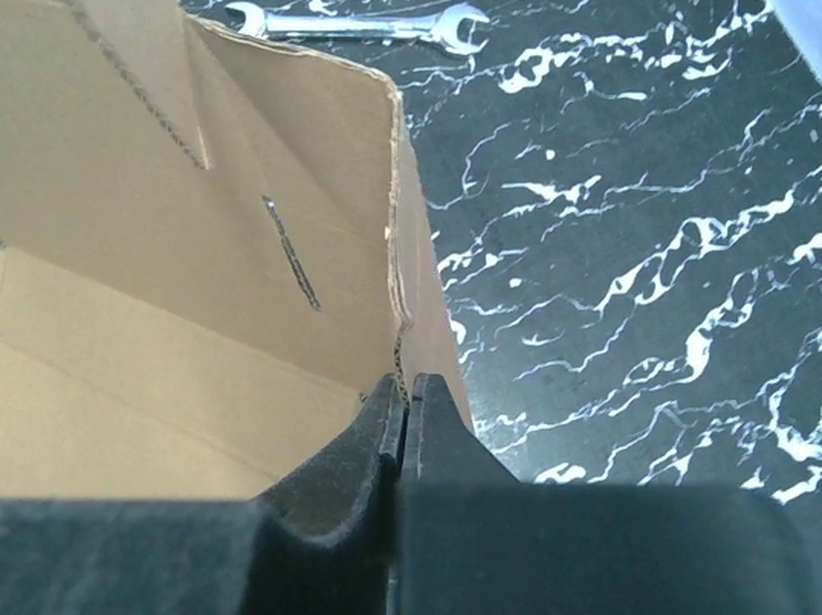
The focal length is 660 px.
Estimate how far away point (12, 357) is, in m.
0.403
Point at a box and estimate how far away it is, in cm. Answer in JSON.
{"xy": [136, 356], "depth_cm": 38.3}
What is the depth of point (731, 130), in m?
0.446
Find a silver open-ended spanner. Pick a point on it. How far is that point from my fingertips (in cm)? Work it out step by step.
Where the fingertips would meet: pixel (410, 389), depth ≈ 14.9 cm
Silver open-ended spanner: pixel (433, 28), depth ≈ 45.2 cm
Ahead = object depth - fingertip depth = 45.2 - 14.9 = 30.3 cm
Right of the fingertips ≈ -0.1 cm
Down from the fingertips ≈ -21.1 cm
Total distance = sqrt(ahead^2 + right^2 + down^2) = sqrt(30.3^2 + (-0.1)^2 + (-21.1)^2) = 36.9 cm
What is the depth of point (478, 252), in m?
0.425
